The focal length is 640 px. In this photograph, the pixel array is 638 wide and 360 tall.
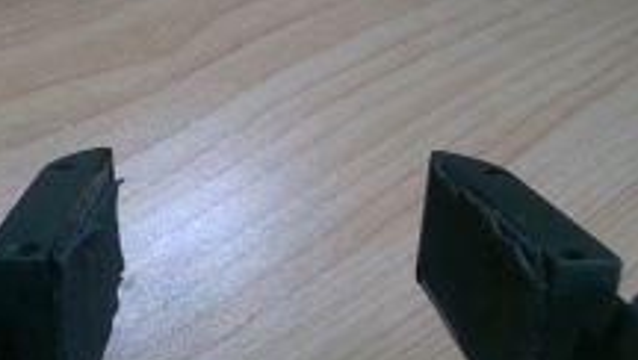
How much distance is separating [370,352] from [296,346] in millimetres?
17

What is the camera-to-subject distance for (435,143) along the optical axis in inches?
6.96

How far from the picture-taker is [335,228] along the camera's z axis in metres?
0.152

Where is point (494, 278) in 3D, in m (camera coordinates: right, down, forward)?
(0.023, 0.013, 0.089)

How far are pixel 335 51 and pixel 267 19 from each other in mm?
21

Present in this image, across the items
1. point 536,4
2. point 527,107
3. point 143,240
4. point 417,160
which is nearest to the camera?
point 143,240

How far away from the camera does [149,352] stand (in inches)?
4.77

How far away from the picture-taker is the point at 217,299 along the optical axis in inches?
5.20

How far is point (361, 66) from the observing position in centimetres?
18.1

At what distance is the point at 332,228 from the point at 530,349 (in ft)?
0.243

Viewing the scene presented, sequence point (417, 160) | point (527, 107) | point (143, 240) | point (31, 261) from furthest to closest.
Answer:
point (527, 107)
point (417, 160)
point (143, 240)
point (31, 261)

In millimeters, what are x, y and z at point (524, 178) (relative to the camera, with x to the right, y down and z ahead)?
(55, 0, 183)

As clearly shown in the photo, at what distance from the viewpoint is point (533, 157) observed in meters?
0.188

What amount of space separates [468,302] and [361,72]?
9.6cm

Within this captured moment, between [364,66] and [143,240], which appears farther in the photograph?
[364,66]

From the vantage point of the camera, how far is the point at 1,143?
0.428 feet

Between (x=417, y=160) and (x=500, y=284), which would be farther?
(x=417, y=160)

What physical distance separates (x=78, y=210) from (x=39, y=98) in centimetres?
6.9

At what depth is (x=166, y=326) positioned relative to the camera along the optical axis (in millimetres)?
125

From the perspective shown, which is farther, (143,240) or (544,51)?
(544,51)

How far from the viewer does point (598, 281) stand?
0.257ft

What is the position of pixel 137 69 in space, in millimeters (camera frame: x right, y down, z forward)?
(-44, -27, 153)

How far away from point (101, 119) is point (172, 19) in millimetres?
38
